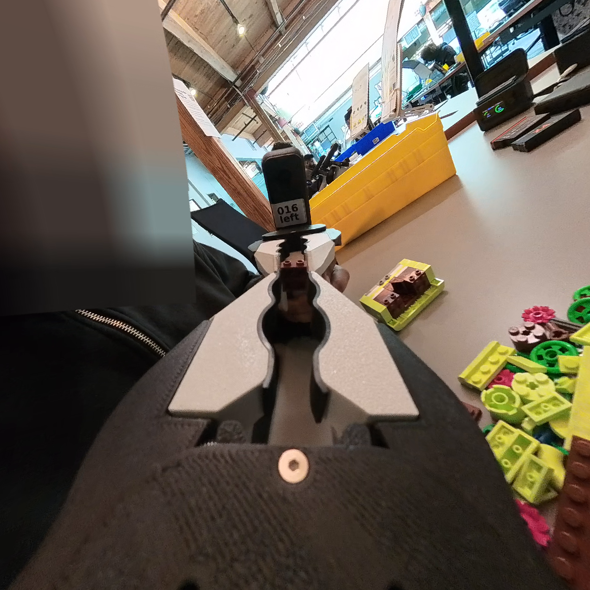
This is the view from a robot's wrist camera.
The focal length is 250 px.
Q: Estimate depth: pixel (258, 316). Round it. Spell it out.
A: Ten centimetres
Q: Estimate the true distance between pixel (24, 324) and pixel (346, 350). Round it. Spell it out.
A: Twenty-three centimetres
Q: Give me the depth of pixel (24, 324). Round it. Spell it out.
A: Seventeen centimetres
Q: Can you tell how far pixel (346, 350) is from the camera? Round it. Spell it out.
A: Eight centimetres
